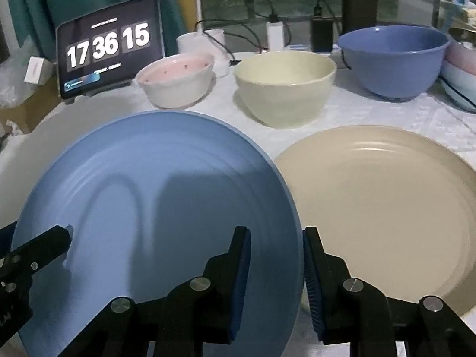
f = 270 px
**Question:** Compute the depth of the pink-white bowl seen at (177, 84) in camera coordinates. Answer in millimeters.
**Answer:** The pink-white bowl seen at (177, 84) is at a depth of 321mm.

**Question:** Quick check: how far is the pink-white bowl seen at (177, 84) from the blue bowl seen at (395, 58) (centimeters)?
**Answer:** Between the pink-white bowl seen at (177, 84) and the blue bowl seen at (395, 58), the distance is 27.3cm.

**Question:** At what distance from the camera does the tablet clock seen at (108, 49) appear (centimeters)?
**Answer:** In this image, the depth of the tablet clock seen at (108, 49) is roughly 42.3cm.

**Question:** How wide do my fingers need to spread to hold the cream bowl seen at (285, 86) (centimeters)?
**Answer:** Width-wise, the cream bowl seen at (285, 86) comes in at 10.5cm.

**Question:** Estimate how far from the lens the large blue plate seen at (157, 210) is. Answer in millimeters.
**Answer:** The large blue plate seen at (157, 210) lies at roughly 151mm from the camera.

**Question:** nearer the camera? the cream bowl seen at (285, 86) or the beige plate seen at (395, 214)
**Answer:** Between the beige plate seen at (395, 214) and the cream bowl seen at (285, 86), the nearer to the camera turns out to be the beige plate.

